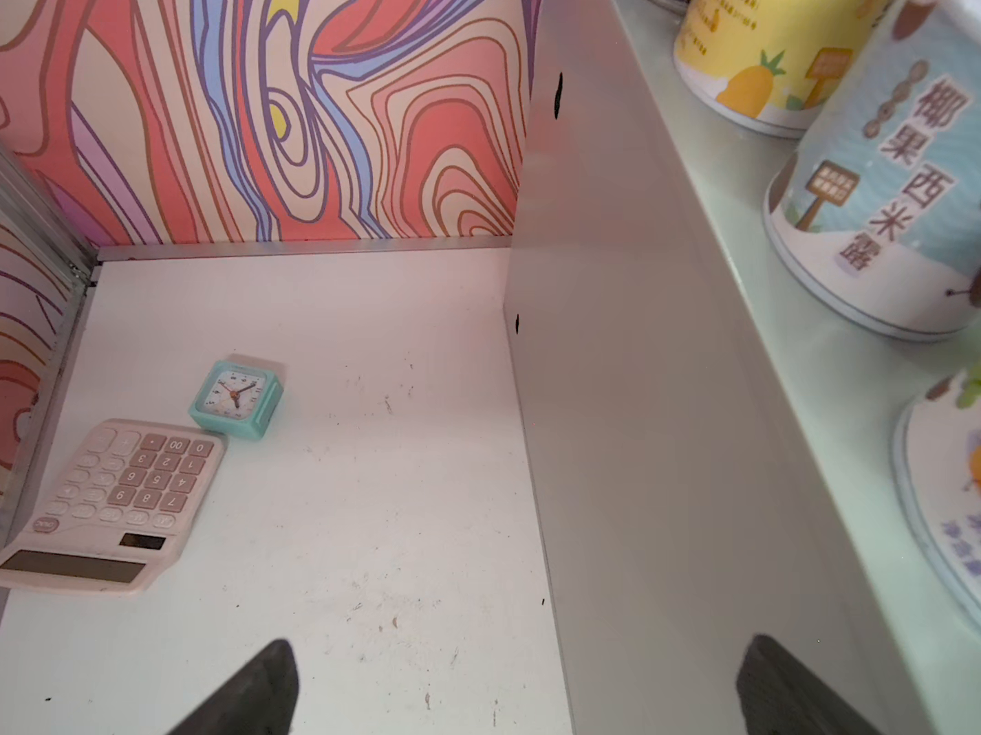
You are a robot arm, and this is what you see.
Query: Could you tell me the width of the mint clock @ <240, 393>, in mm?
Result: Just about 73 mm.
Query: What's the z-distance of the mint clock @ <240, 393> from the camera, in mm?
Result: I'd say 453 mm.
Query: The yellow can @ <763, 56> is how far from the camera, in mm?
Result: It's roughly 160 mm from the lens.
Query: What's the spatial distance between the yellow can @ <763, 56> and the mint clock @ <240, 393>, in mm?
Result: That's roughly 473 mm.
